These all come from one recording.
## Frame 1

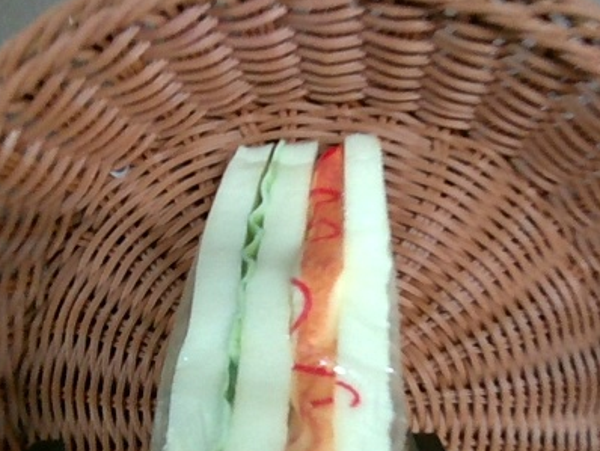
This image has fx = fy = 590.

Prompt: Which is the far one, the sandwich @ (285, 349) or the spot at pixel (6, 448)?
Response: the spot at pixel (6, 448)

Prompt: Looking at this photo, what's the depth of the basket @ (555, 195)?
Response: around 7.6 inches

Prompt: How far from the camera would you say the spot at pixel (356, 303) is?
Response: around 5.5 inches

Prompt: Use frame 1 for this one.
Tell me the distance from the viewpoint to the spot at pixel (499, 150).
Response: around 7.7 inches

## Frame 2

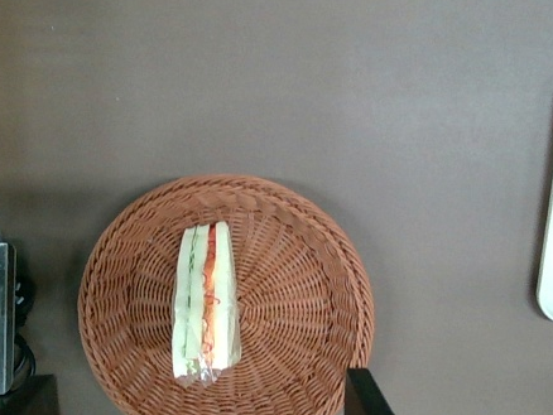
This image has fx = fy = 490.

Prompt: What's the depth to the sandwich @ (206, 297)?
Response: around 17.4 inches

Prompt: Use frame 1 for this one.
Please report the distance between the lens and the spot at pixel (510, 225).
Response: around 7.9 inches

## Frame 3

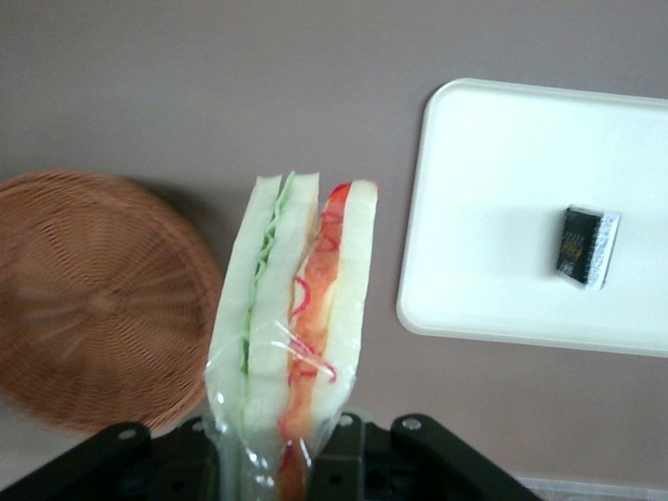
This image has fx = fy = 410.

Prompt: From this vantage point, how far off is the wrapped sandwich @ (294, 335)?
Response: around 4.3 inches

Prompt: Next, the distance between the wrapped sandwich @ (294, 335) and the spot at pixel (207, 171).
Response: around 14.0 inches

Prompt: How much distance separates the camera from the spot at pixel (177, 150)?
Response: around 16.5 inches

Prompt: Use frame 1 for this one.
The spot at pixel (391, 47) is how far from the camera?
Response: around 7.0 inches

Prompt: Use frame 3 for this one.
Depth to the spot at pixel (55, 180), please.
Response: around 14.8 inches

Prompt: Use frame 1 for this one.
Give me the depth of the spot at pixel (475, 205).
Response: around 7.9 inches

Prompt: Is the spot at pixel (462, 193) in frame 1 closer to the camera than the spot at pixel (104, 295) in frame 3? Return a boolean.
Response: true

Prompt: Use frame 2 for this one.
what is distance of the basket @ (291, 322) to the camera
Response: around 20.6 inches

